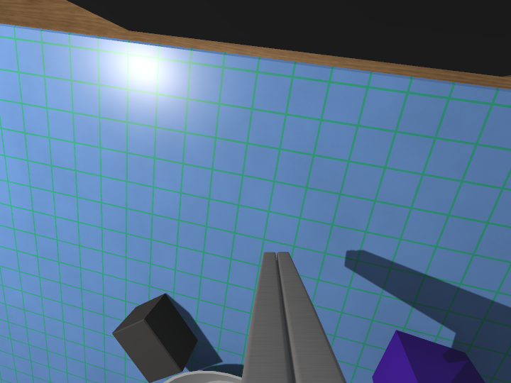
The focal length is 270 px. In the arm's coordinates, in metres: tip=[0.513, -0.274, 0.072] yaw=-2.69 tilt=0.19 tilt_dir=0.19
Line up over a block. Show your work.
Block: at (156, 338)
Going straight down, the gripper lands at: (284, 222)
Offset right in the picture ≈ -0.103 m
Offset up in the picture ≈ -0.099 m
Picture right, in the arm's axes = (cos(yaw), sin(yaw)) = (cos(-2.69), sin(-2.69)) = (-0.900, -0.436)
Picture up, in the arm's axes = (-sin(yaw), cos(yaw)) = (0.436, -0.900)
Move = offset right · picture right + offset up · picture up = -0.103 · (-0.900, -0.436) + (-0.099) · (0.436, -0.900) = (0.050, 0.134) m
Target = tip + move = (0.513, -0.274) + (0.050, 0.134) = (0.563, -0.140) m
Distance to move = √(0.050² + 0.134²) = 0.143 m
Lined up to begin with (within 0.02 m)? 0.143 ≥ 0.02, so no
